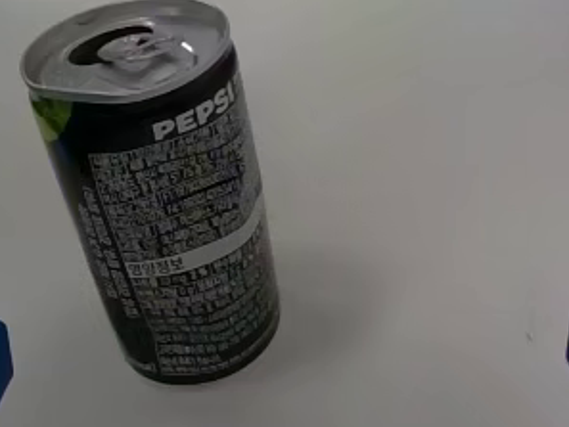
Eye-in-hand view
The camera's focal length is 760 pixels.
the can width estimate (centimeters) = 5.1
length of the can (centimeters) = 11.3
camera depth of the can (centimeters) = 18.7
